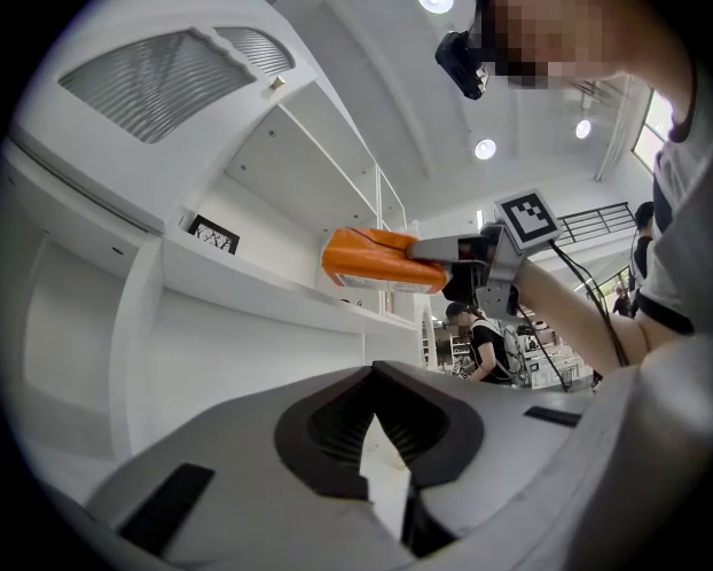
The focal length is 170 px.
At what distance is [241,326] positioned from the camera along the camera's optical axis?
13.34 inches

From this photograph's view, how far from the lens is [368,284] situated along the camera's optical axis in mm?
233

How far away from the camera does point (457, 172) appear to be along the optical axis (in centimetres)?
297.8

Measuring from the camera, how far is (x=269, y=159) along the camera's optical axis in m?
0.320

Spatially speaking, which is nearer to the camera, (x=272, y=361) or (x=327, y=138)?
(x=272, y=361)

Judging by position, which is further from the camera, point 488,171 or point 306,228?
point 488,171

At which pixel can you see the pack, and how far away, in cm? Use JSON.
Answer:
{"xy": [375, 257], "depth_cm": 20.8}

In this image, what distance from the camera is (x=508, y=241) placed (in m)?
0.147

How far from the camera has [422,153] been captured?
2.834 m

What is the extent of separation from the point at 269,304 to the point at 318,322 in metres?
0.179

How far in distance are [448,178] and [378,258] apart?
13.795 ft

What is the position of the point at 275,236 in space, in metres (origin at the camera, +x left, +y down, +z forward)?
(0.230, -0.138, 0.457)

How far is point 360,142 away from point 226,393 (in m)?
0.834

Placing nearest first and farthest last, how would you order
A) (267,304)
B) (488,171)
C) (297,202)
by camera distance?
(267,304)
(297,202)
(488,171)

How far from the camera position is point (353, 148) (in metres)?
0.545

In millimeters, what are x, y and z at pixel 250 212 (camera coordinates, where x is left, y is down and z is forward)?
(281, -191, 397)

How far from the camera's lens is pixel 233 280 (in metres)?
0.188

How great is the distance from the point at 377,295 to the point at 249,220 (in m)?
0.381
